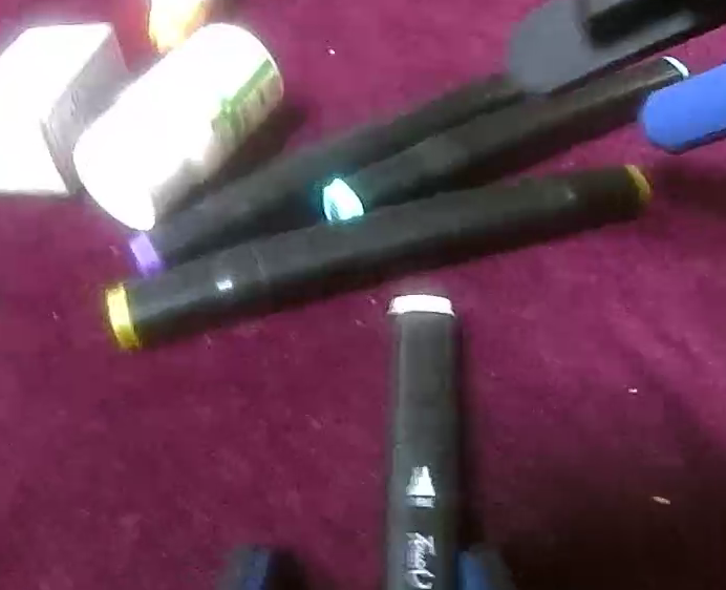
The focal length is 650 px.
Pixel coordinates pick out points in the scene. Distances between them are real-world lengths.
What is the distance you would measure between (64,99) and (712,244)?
0.193 meters

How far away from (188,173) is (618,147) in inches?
5.18

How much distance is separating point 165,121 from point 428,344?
91mm

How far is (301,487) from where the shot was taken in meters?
0.131

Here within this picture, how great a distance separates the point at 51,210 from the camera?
17.9 cm

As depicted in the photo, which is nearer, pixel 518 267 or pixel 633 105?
pixel 518 267

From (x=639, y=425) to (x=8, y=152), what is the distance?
18.2cm

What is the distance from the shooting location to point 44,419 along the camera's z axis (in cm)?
14.0

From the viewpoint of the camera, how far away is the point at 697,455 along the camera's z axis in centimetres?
13.4

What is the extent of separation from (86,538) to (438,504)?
3.00 inches

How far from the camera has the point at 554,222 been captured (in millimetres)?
165

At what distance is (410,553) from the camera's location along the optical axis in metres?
0.109

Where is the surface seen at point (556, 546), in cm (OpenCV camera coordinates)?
(4.1, 5.1, 12.2)

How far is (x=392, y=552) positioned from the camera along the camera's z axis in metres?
0.112

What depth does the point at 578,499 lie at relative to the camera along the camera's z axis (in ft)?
0.422

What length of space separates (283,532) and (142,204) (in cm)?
8.9

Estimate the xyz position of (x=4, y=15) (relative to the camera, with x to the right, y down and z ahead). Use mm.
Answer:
(-173, -144, 261)

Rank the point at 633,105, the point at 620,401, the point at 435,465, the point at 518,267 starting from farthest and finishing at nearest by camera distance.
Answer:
the point at 633,105 → the point at 518,267 → the point at 620,401 → the point at 435,465

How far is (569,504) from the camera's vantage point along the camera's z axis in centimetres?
12.8

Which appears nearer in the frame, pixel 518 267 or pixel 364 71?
pixel 518 267

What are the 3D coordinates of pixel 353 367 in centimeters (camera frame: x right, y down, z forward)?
(-0.2, 1.7, 14.8)

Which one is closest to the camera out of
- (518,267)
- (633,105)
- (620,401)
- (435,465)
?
(435,465)

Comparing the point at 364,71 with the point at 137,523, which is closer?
the point at 137,523
